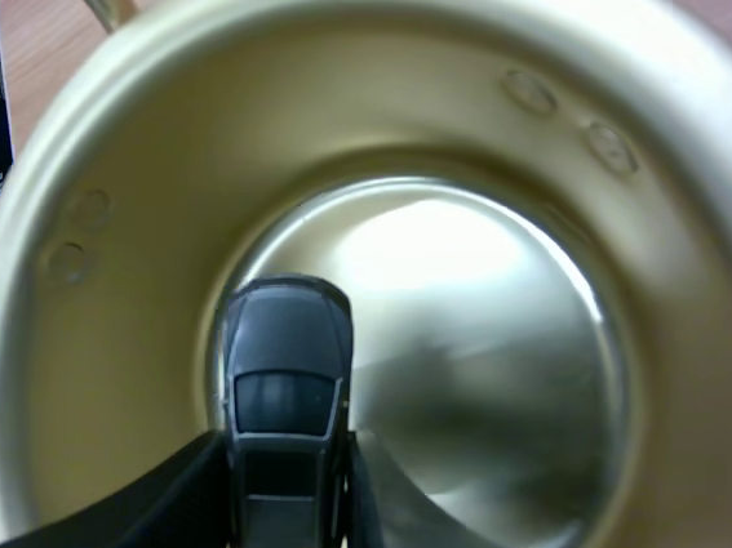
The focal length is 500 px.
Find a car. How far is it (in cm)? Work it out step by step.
Pixel: (284, 427)
Edge pixels: (226, 424), (347, 424)
Apparent size = 347 - 226 = 121 px
Physical size ≈ 2.4 cm
Distance from the camera = focal length · physical size / apparent size = 500 · 2.4 / 121 = 9.9 cm
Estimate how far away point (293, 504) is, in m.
0.103
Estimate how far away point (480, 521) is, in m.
0.122
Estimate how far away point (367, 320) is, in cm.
13.4
